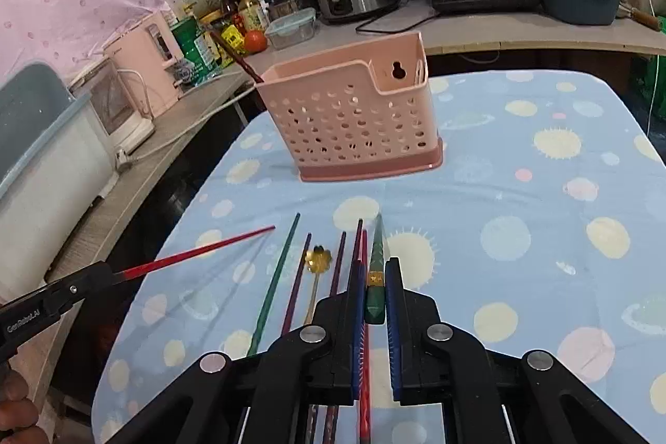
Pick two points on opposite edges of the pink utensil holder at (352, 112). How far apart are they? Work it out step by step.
Actual size: about 15.9 cm
Opposite edges: (336, 48), (362, 178)
Size in the image = sqrt((362 - 336)^2 + (178 - 48)^2) = 133 px
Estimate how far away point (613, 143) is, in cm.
32.2
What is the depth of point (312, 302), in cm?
28.5
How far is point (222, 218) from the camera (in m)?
0.410
